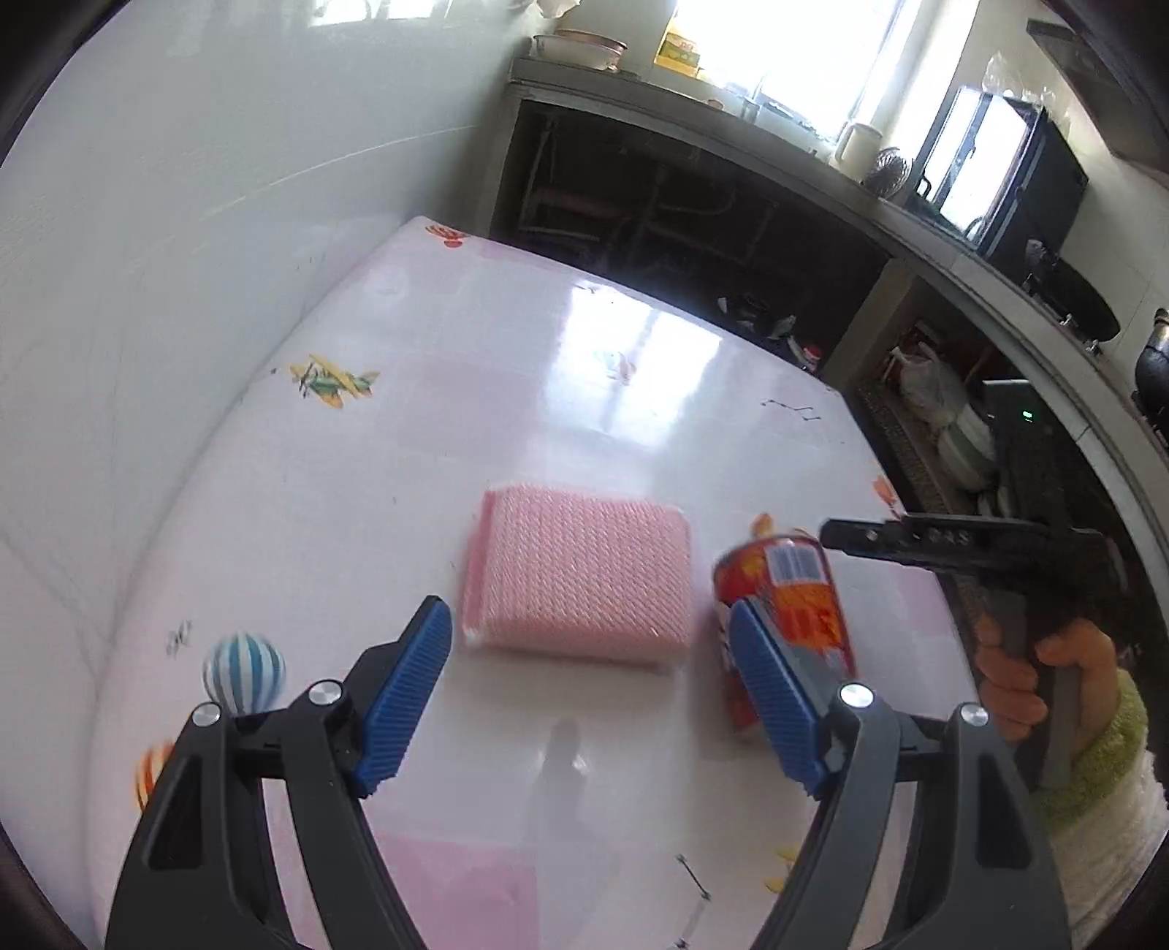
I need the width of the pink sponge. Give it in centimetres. about 10.6 centimetres
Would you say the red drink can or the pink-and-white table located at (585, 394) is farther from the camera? the pink-and-white table
